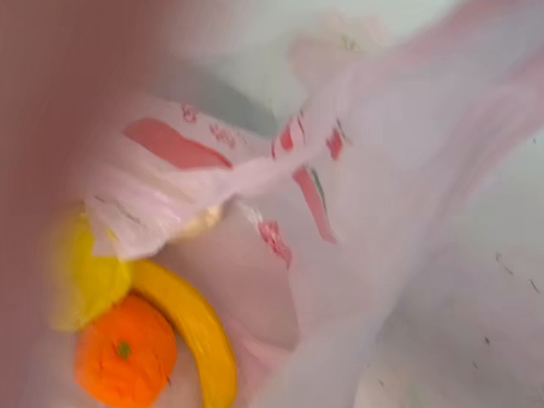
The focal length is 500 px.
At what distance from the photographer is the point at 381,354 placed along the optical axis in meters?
0.399

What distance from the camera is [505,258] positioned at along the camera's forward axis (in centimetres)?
45.1

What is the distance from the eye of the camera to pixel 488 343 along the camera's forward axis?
42.4 centimetres

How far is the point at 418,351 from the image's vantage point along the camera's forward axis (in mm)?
408

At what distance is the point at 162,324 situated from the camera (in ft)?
1.062

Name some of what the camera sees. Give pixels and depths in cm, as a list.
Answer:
- banana [211,342]: 34.1 cm
